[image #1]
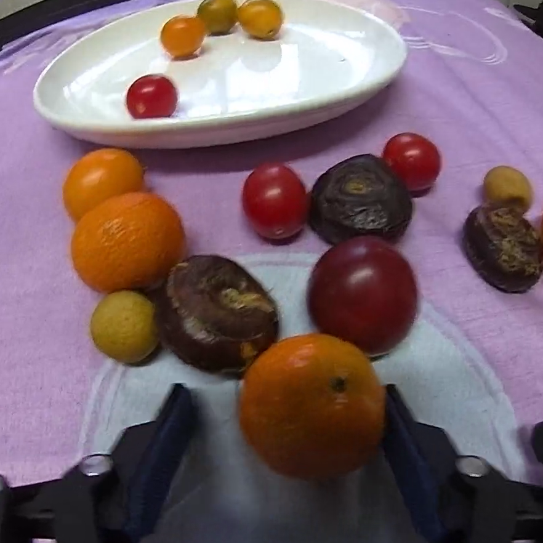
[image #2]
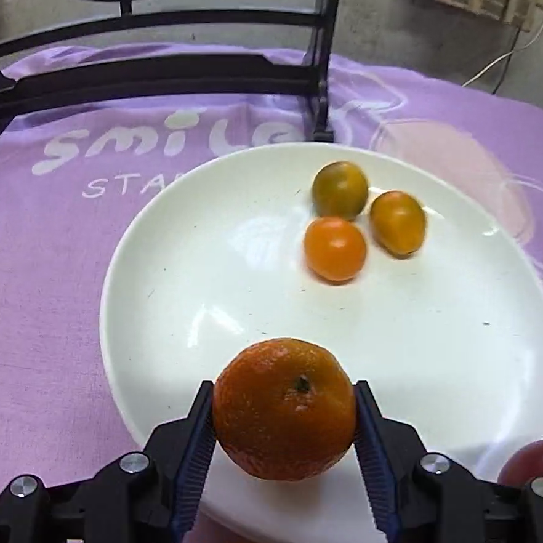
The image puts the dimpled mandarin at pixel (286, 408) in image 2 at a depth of ten centimetres.
